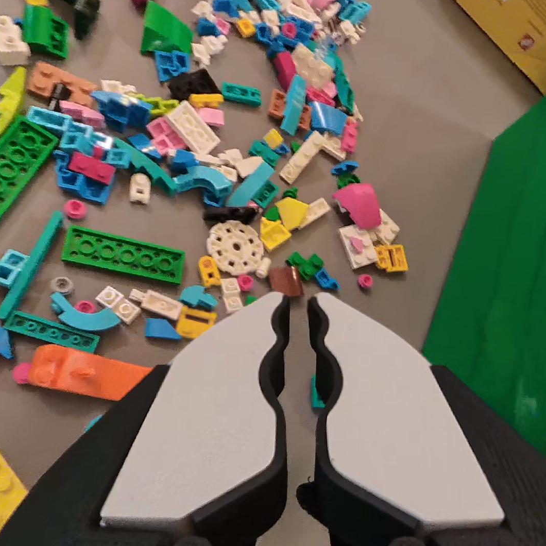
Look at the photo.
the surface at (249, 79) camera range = 253 mm
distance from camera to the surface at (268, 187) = 232 mm
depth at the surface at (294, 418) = 197 mm
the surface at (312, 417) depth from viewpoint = 200 mm
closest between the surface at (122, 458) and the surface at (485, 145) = the surface at (122, 458)
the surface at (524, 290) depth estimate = 194 mm
